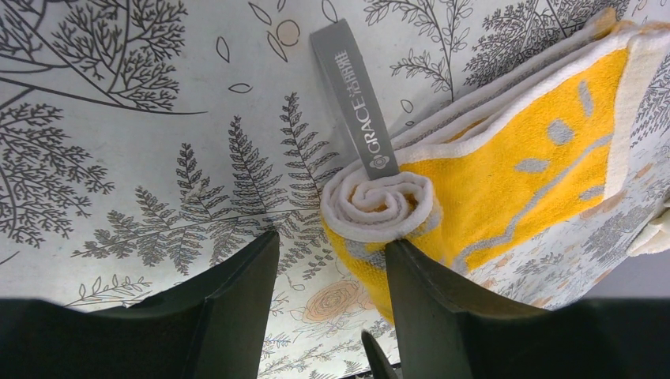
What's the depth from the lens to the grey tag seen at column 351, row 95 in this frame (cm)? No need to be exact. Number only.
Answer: 12
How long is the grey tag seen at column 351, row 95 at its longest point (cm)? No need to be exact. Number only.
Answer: 6
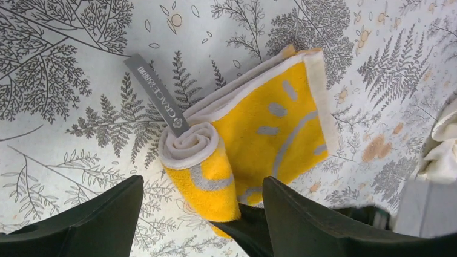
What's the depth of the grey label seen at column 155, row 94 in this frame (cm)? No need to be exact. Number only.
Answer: 18
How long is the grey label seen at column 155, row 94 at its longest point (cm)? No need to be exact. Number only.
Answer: 6
